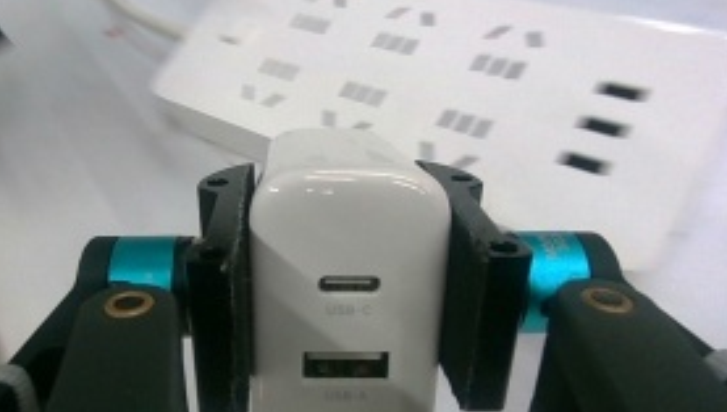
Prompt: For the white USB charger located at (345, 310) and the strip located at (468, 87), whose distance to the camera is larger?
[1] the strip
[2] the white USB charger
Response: 1

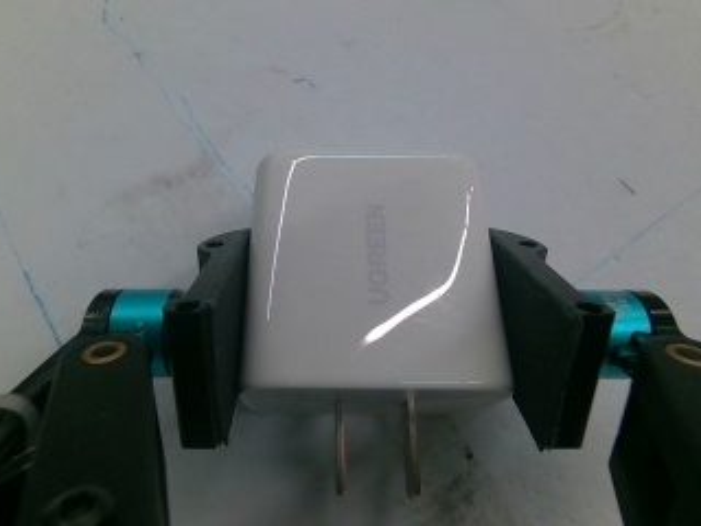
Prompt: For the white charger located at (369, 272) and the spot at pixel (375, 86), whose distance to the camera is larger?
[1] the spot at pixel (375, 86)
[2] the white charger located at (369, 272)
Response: 1

